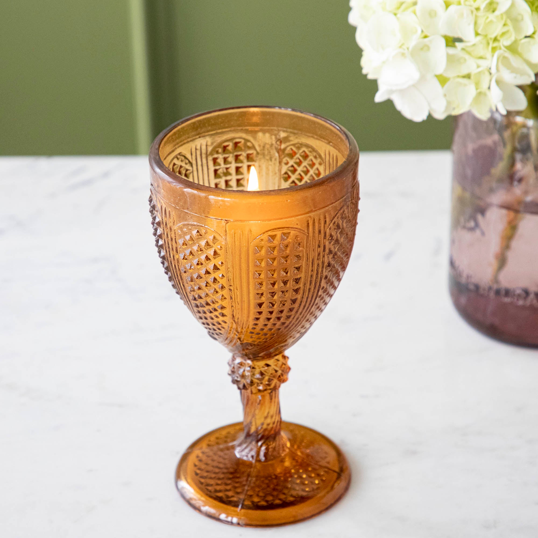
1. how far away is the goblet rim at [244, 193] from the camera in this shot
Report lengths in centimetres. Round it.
Looks like 44 centimetres.
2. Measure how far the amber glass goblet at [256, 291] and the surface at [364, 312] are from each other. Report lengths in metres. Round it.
About 0.21 metres apart.
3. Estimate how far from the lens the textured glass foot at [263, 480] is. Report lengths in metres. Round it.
0.52 metres.
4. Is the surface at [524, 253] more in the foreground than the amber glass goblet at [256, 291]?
no
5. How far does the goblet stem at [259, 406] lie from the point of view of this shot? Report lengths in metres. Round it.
0.52 metres from the camera.
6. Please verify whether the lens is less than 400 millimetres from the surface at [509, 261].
no
